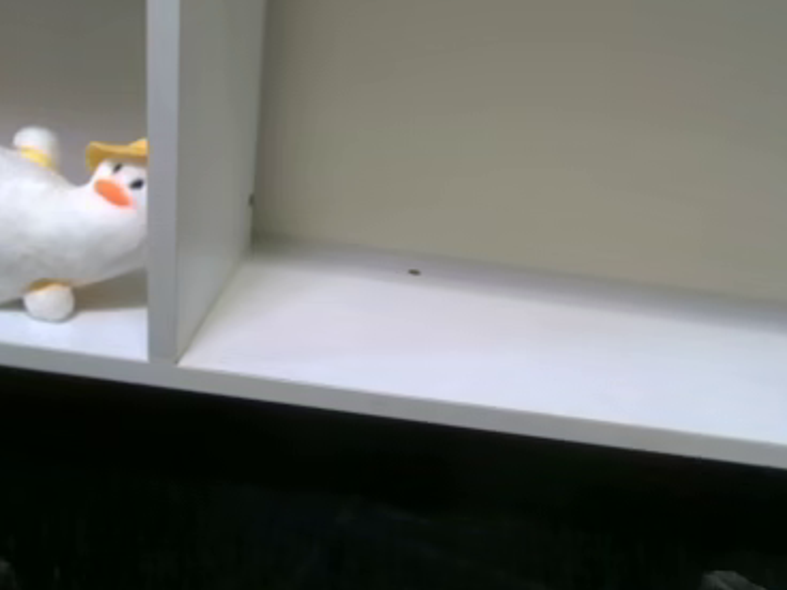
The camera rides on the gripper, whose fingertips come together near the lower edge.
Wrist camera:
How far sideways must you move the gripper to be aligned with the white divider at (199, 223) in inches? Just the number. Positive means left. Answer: +3.6
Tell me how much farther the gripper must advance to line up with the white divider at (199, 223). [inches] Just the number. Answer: 9.3
